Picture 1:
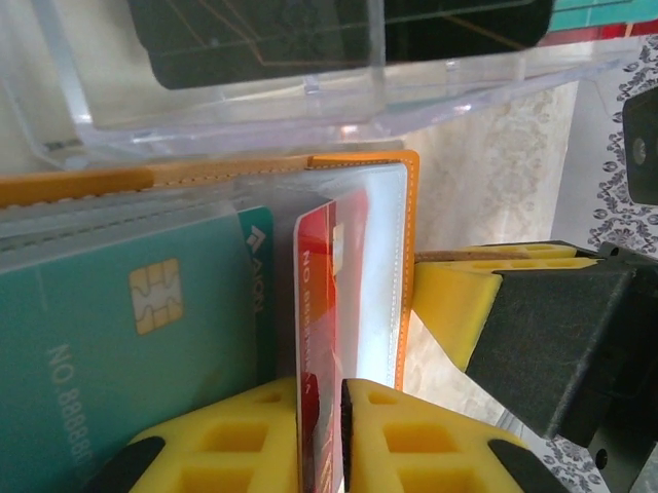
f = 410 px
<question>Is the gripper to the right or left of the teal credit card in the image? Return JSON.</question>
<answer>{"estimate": "right"}</answer>
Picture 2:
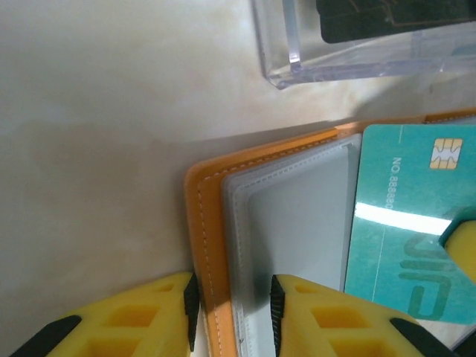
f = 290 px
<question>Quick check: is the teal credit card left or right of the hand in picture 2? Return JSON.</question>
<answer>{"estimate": "right"}</answer>
